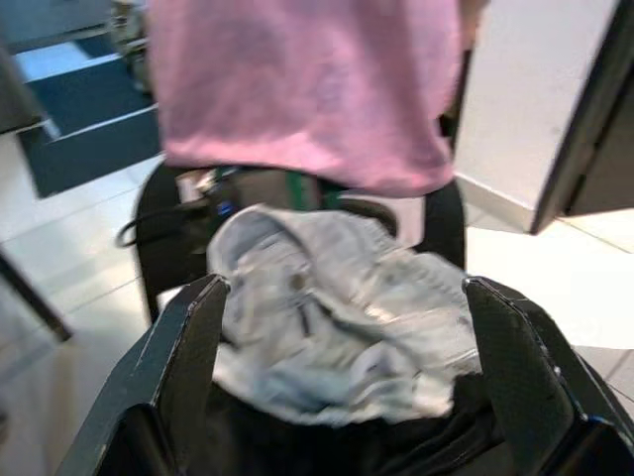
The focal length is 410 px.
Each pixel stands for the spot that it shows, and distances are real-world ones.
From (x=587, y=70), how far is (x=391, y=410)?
3.762 ft

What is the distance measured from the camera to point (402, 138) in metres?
0.42

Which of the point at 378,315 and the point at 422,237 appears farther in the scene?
the point at 422,237

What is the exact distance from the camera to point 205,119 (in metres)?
0.47

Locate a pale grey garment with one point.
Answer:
[338,318]

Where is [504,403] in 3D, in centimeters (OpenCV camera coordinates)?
(4.1, 3.6, 8.8)

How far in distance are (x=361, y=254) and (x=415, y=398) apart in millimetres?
148

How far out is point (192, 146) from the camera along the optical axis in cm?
49.3

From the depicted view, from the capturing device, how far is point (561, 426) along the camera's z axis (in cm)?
6.8

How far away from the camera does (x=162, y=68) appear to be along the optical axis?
0.43 meters

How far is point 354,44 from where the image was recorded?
34.6cm

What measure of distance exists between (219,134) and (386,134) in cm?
20.0

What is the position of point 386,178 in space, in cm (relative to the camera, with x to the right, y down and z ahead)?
(7.8, -6.7, 45.3)

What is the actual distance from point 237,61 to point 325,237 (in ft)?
0.64

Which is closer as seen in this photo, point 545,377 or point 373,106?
point 545,377

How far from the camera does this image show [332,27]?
0.34 m

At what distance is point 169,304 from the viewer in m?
0.09

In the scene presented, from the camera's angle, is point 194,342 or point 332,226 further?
point 332,226
